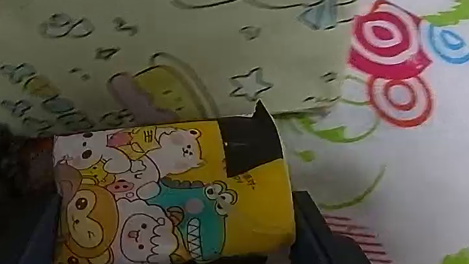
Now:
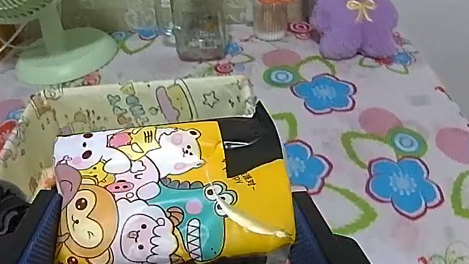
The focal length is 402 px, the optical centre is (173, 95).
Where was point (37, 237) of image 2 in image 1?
on the gripper
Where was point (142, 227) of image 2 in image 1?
moved
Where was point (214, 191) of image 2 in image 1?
moved
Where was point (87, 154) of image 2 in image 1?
moved
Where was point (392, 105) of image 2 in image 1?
out of view
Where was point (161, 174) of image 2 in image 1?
moved
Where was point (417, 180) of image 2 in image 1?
out of view
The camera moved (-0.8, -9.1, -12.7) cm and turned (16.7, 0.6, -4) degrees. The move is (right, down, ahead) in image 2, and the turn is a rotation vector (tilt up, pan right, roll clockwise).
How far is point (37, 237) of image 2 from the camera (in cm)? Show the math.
In image 1: it moves with the camera, so can't triangulate
Estimated depth ≈ 9.0 cm
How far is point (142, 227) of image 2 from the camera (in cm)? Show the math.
In image 1: it moved, so can't triangulate
Estimated depth ≈ 10.3 cm
